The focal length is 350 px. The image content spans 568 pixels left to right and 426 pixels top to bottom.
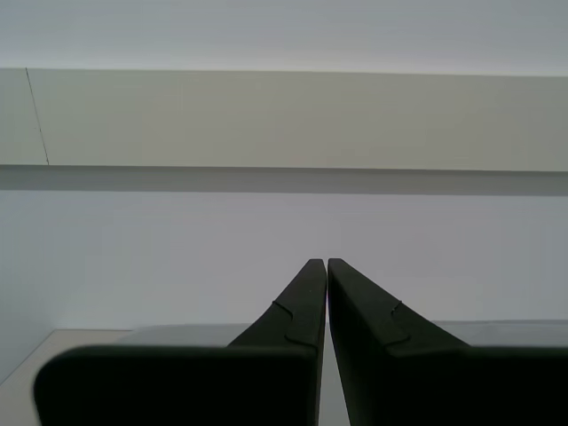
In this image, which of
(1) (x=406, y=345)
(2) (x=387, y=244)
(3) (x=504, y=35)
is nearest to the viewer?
(1) (x=406, y=345)

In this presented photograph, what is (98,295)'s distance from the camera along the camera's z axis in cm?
56.5

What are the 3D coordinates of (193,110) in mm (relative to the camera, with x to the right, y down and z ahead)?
(-122, -132, 432)

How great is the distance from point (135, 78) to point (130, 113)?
0.139 feet

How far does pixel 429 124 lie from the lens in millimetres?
437

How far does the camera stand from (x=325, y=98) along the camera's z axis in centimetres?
42.7

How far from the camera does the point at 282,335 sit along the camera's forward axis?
60 millimetres

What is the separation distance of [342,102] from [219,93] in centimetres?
15.1

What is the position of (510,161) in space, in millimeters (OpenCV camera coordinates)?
(290, -72, 455)

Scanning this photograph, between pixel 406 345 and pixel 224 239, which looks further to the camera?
pixel 224 239

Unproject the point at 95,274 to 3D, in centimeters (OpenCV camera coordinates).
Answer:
(-31.1, 9.3, 55.1)

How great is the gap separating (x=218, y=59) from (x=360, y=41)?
0.580ft

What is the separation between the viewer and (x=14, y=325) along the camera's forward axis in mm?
581

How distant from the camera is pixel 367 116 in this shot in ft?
1.425

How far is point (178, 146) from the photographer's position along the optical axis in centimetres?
44.6

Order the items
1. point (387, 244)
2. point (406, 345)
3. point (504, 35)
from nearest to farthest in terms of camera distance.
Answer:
point (406, 345) → point (504, 35) → point (387, 244)

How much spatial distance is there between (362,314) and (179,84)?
1.391ft

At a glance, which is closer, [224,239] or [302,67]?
[302,67]

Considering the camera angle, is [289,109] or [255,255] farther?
[255,255]

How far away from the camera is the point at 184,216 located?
1.705 ft

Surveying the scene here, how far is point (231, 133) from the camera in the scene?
44.0 centimetres

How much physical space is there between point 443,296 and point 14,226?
679 millimetres

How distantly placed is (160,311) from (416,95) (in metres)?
0.504
